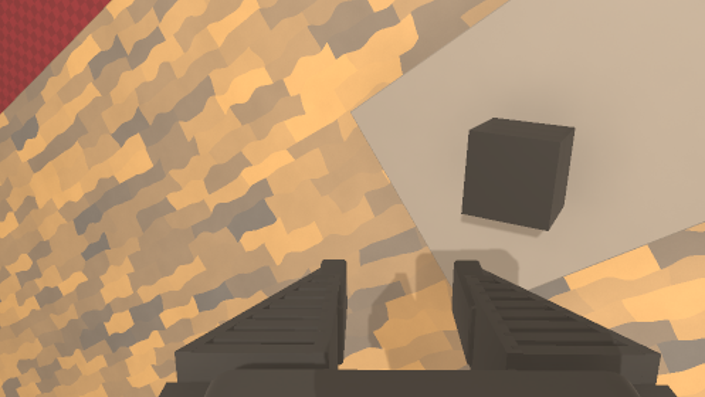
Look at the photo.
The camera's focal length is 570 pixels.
Question: For this image, is the cube at column 517, row 172 less than 15 cm away from the camera? True or false?
Answer: false

Question: What depth would a depth sensor at the camera report for the box at column 641, row 91 (centimeters)?
Answer: ~29.1 cm

Question: Which is nearer to the camera, would you say: the spot at pixel column 186, row 54 or the spot at pixel column 440, row 263?
Answer: the spot at pixel column 440, row 263

Question: Can you tell how far the spot at pixel column 704, row 31 is from the camera (centimeters)?
Answer: ~27.0 cm

Question: What distance is the spot at pixel column 353, row 236 from the camera at (centimeters)?
Answer: ~44.1 cm

Question: How far does the camera sit from the spot at pixel column 241, row 277 (centimeters)?
Answer: ~51.2 cm

Question: depth check: the spot at pixel column 431, row 129 beyond the spot at pixel column 63, row 263? True or false?
Answer: false

